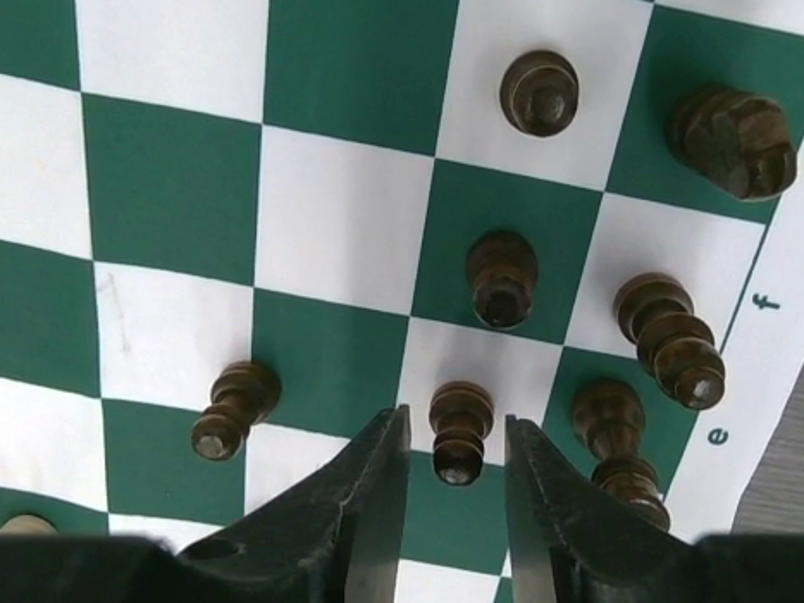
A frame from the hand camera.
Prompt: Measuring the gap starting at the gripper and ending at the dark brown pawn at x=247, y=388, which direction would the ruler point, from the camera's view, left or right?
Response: left

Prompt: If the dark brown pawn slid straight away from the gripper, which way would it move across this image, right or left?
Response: left

